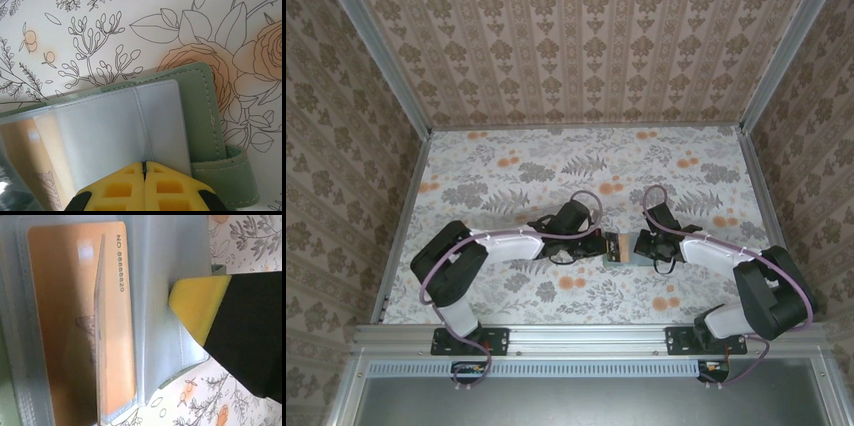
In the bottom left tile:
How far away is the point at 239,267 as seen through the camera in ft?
0.885

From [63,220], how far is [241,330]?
0.089 m

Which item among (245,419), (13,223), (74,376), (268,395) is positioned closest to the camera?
(13,223)

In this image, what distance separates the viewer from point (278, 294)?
147mm

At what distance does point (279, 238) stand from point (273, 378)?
0.715 feet

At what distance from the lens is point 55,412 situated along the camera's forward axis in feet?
0.408

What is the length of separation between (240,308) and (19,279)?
0.096 meters

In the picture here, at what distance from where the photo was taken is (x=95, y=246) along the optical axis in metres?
0.133

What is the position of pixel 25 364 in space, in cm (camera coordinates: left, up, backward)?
(4.2, -1.6, -11.4)

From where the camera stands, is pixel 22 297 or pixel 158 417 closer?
pixel 22 297

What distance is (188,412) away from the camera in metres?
0.231

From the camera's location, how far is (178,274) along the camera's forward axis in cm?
19.1

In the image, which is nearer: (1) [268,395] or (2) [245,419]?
(1) [268,395]

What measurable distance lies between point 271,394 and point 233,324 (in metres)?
0.035

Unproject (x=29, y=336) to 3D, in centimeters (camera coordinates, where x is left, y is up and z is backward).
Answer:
(4.0, -0.5, -11.3)

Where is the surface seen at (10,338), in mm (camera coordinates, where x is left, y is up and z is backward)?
(46, -6, -111)

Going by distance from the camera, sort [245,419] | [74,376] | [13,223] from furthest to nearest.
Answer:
[245,419]
[74,376]
[13,223]

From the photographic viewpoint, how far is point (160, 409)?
8.00 inches

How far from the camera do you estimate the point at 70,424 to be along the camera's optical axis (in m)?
0.131

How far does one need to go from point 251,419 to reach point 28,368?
27.0 cm

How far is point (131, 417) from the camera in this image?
0.181 m

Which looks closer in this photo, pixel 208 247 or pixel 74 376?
pixel 74 376

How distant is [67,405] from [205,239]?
0.424ft
